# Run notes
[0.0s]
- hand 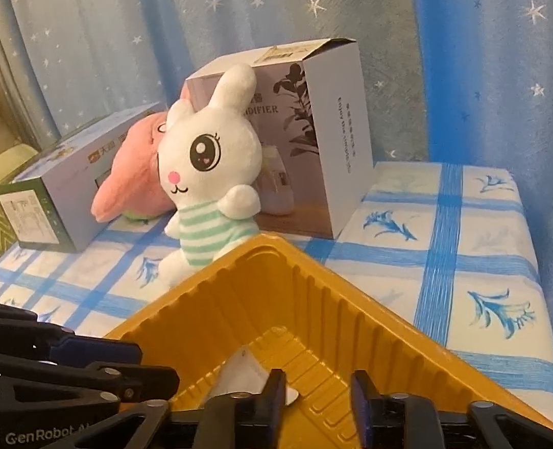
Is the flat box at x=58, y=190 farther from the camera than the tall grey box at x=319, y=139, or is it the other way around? the flat box
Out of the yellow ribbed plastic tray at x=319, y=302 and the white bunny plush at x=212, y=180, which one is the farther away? the white bunny plush
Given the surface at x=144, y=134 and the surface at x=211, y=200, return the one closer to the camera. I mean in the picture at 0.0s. the surface at x=211, y=200
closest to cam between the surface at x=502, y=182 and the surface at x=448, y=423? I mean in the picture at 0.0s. the surface at x=448, y=423
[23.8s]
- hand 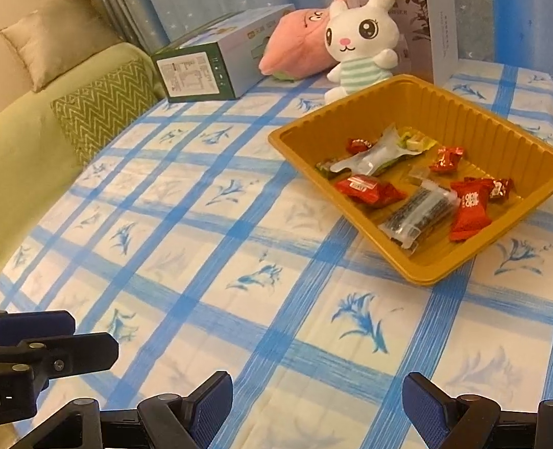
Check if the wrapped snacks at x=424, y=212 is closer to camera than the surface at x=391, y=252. nope
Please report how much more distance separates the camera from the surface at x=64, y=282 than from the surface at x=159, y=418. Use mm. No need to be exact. 411 mm
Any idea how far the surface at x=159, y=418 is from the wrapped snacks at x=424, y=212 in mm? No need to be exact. 321 mm
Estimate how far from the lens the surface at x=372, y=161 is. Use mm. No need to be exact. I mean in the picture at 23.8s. 420 mm
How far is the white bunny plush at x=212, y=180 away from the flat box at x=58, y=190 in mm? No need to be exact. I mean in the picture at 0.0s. 293 mm
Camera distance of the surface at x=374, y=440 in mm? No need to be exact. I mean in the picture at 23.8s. 236 mm
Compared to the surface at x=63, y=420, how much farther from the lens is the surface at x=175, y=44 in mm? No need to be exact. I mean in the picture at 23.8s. 666 mm
